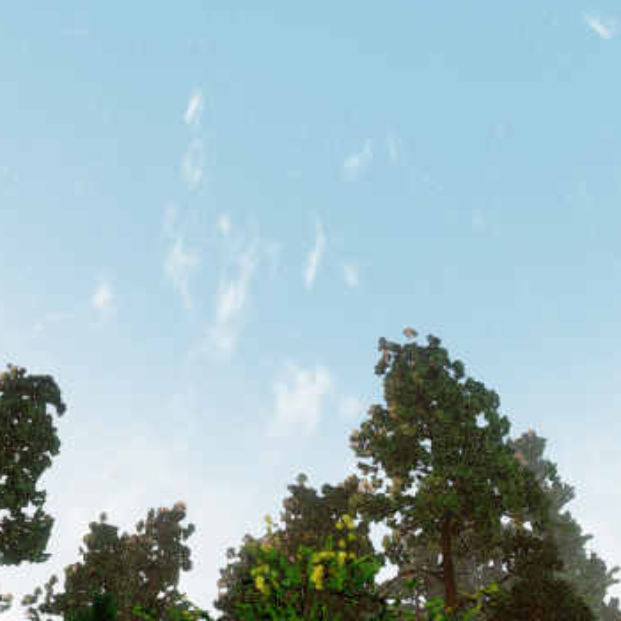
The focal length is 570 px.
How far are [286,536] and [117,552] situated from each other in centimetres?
1621

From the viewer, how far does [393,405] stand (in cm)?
5747

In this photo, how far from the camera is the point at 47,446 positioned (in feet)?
133

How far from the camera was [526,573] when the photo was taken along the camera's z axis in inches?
1794

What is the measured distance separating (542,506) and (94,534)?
3831 centimetres

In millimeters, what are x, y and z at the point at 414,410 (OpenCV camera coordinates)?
(10536, 10505, 55823)

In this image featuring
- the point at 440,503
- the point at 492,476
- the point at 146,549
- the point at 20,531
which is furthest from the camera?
the point at 146,549

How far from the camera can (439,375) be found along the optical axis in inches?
2411

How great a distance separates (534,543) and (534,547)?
618mm

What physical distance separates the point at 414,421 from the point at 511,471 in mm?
11492

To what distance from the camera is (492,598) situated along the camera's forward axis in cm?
4639

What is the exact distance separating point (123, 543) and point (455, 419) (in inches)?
1293

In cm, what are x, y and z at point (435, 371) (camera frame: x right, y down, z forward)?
(1333, 695, 5912)

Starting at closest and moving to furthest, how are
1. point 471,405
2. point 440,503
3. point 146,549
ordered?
point 440,503
point 146,549
point 471,405

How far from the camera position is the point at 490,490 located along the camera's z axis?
4507cm

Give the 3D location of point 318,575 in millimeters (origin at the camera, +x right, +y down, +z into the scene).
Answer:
(220, 6783, 13585)

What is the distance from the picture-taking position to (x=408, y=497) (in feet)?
160

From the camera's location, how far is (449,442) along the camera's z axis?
50038 mm

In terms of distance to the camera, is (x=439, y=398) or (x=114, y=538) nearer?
(x=114, y=538)

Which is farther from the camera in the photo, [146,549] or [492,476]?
[146,549]

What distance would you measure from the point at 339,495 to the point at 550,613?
76.7ft

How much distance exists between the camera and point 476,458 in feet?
172
